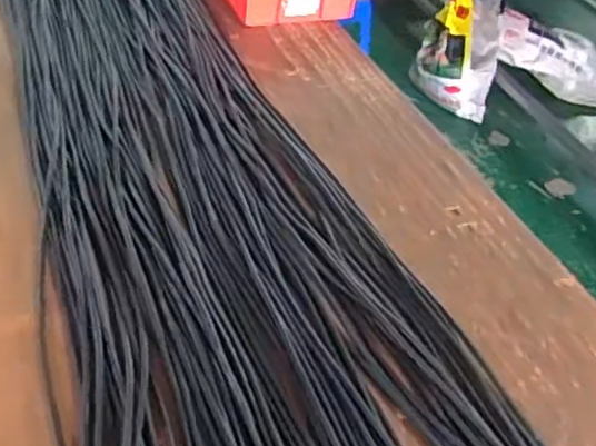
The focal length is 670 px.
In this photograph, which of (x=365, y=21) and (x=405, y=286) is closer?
(x=405, y=286)

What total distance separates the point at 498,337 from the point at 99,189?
2.237ft

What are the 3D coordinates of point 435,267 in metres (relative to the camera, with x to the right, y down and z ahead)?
(0.225, 0.072, 1.114)

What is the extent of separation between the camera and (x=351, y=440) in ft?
2.81

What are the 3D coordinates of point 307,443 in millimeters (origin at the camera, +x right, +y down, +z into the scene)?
(11, 271, 843)

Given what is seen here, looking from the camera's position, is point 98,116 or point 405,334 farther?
point 98,116

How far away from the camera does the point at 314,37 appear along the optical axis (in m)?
1.60

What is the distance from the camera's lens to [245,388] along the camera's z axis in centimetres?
88.5

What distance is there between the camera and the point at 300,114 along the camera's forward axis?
1389mm

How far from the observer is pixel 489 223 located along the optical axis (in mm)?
1192

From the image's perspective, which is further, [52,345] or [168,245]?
[168,245]

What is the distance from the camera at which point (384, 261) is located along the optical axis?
108.3 centimetres

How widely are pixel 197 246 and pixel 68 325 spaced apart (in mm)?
231

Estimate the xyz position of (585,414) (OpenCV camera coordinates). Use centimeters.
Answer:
(38.5, 25.6, 92.8)

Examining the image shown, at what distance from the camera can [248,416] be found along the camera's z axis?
2.813ft

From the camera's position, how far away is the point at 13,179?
1114 mm

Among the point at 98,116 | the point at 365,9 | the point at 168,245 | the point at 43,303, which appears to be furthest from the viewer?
the point at 365,9

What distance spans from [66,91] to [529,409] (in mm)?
1010

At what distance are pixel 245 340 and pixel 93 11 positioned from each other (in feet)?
3.30

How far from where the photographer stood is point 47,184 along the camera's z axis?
1.11 meters

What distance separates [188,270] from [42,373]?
9.89 inches

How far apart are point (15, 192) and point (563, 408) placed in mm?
896

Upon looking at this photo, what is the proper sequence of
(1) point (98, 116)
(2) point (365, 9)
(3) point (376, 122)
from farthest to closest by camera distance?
(2) point (365, 9) > (3) point (376, 122) > (1) point (98, 116)
